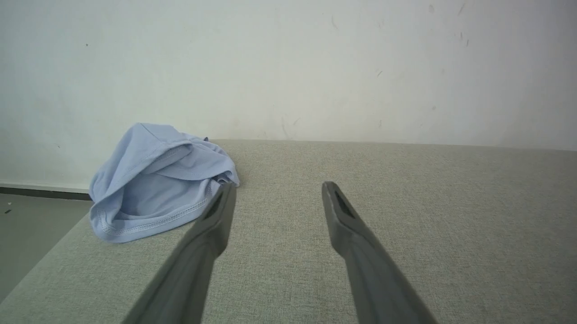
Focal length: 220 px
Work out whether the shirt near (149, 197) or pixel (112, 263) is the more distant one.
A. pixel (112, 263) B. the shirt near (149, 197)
B
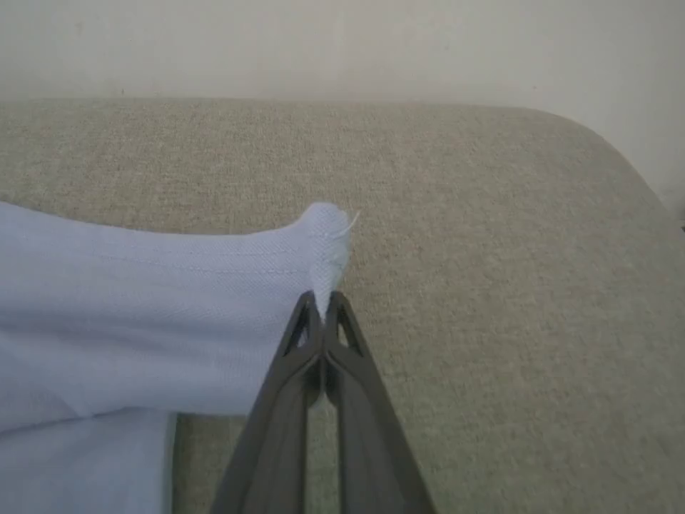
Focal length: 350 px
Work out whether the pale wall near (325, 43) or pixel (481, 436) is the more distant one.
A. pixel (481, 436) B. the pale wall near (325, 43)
B
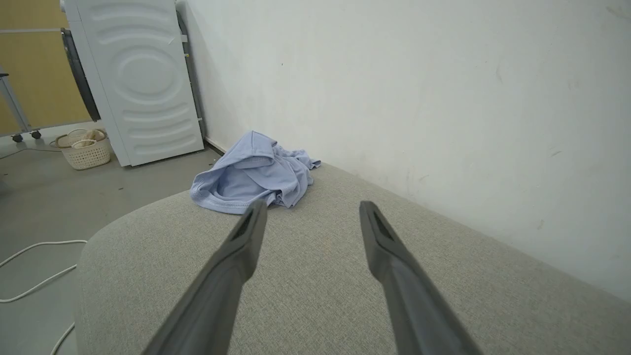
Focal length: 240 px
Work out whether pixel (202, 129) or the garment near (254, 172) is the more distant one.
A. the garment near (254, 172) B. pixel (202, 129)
B
